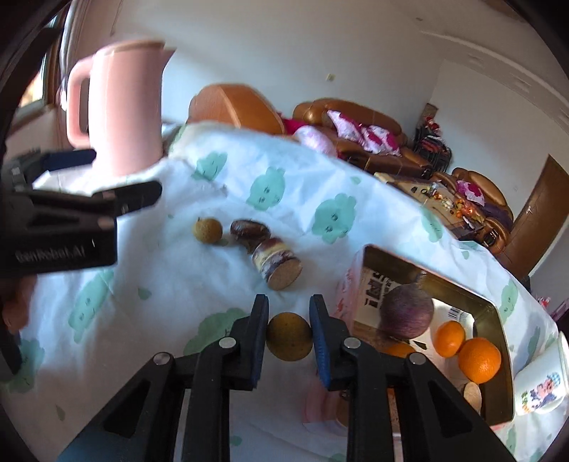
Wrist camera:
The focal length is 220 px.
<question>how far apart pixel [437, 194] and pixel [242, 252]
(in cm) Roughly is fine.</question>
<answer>202</answer>
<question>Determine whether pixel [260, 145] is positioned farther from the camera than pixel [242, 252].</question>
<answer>yep</answer>
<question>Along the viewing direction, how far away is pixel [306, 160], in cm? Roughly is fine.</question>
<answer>26</answer>
